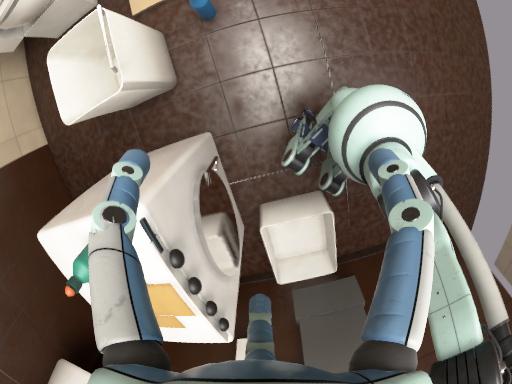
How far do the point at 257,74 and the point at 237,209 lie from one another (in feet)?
2.730

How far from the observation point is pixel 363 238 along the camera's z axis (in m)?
1.556

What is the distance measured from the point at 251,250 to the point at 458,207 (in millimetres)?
1963

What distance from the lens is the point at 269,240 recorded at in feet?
4.788

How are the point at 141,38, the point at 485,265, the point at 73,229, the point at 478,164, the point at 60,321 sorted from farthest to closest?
the point at 478,164, the point at 60,321, the point at 141,38, the point at 73,229, the point at 485,265

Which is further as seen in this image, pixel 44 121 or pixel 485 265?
pixel 44 121

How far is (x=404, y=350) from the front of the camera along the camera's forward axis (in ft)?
0.111

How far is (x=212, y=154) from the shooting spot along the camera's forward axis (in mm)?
1133

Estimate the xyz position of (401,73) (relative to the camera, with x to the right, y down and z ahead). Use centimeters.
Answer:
(89.7, -73.1, 100.2)

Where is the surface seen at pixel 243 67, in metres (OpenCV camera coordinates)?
(-0.067, -0.671, 1.049)

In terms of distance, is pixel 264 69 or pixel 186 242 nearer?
pixel 186 242

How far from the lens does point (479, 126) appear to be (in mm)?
1078

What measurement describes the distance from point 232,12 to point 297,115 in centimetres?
70.1

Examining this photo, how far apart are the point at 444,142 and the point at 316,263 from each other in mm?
1347

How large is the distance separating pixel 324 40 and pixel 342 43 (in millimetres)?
107

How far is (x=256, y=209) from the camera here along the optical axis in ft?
4.740

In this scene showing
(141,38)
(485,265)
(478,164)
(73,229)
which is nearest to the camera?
(485,265)

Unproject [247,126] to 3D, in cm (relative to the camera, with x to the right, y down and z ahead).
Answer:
(-4.8, -37.0, 120.0)

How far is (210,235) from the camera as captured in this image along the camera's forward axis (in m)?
0.787

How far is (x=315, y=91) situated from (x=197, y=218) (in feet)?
3.002

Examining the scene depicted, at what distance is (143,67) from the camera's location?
28.35 inches

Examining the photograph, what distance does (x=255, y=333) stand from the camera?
126mm

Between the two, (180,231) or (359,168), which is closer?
(359,168)
